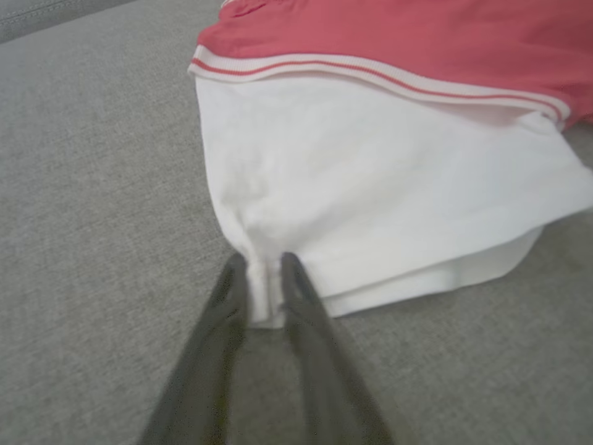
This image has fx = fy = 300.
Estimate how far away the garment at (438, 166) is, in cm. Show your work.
Actual span ≈ 12.3 cm
Endpoints: (214, 204), (567, 145)
Span in the image = √((567 − 214)² + (204 − 145)²) = 358 px
Distance from the camera = focal length × actual span ÷ span in the image = 300 × 12.3 ÷ 358 = 10.3 cm
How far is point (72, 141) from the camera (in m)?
0.132
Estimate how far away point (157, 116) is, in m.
0.137
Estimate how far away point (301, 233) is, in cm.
10.1
